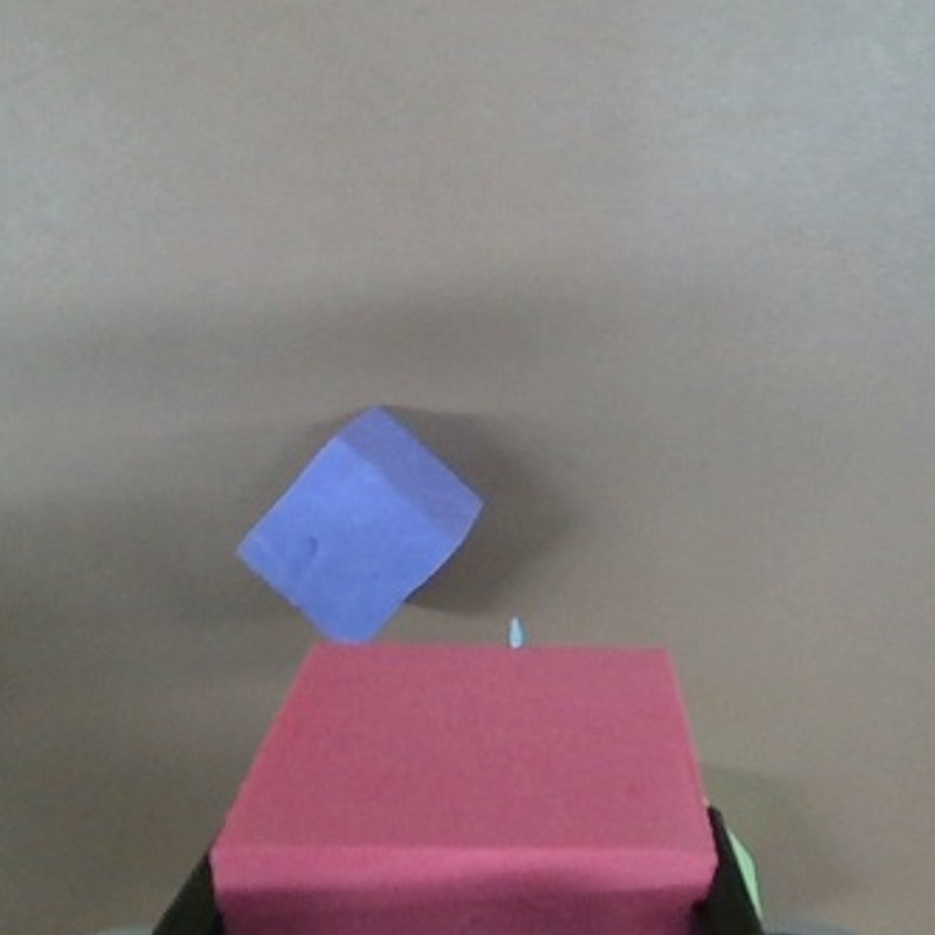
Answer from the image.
Looking at the purple cube seen at (367, 522), how wide is it?
a) 4.9 centimetres
b) 11.2 centimetres
c) 7.4 centimetres
c
Need depth of the purple cube seen at (367, 522) from the camera.
a) 38.2 centimetres
b) 80.8 centimetres
a
